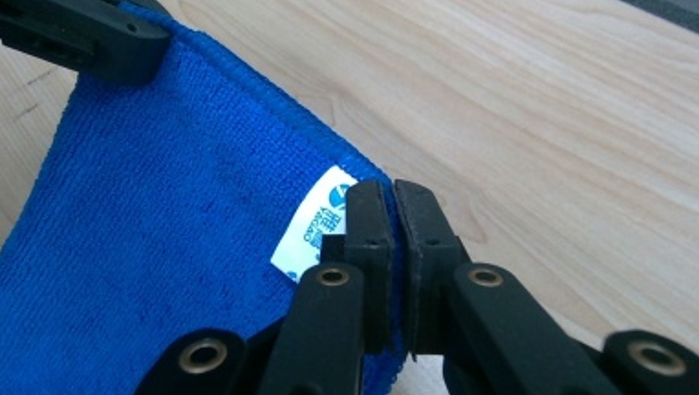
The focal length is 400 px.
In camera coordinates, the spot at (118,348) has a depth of 0.146 metres.
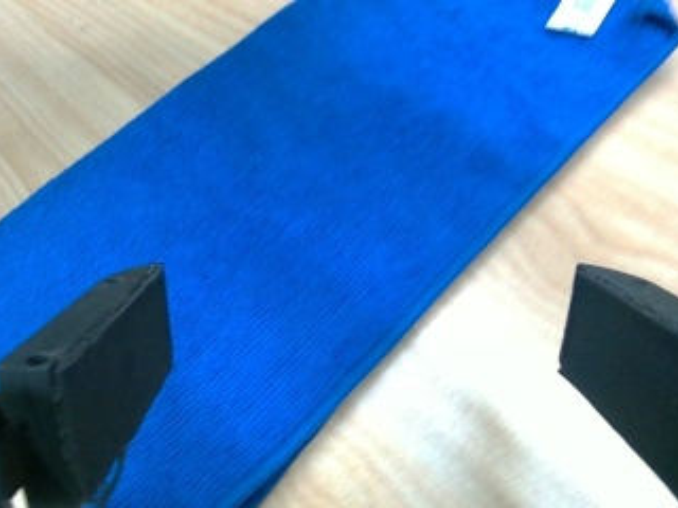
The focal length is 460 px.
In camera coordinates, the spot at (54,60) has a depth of 0.254 metres.
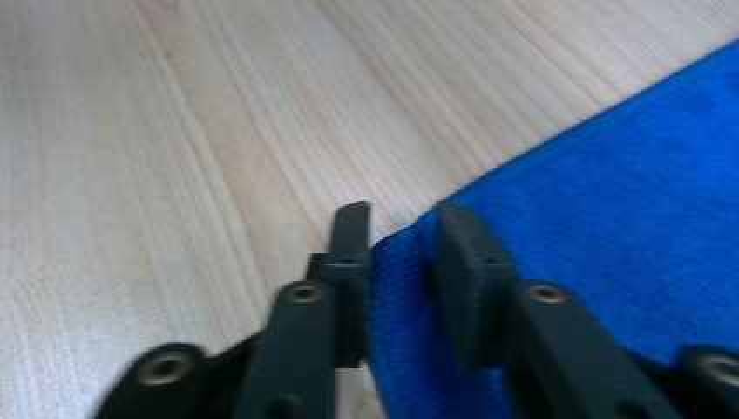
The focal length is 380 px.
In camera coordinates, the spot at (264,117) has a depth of 0.138 metres.
